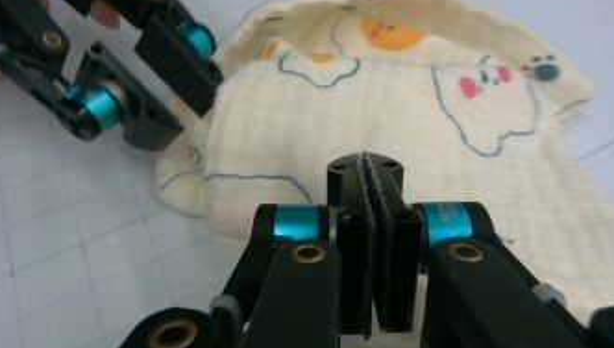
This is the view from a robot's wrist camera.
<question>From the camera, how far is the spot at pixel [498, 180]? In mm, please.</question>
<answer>173 millimeters from the camera.</answer>
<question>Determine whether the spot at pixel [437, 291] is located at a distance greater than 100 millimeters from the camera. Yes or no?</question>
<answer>No.</answer>
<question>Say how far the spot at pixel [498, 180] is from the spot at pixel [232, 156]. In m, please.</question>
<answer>Around 0.11 meters.</answer>
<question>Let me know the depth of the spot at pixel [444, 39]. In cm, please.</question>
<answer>Close to 20 centimeters.</answer>
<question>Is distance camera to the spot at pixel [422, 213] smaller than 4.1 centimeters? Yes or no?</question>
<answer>No.</answer>
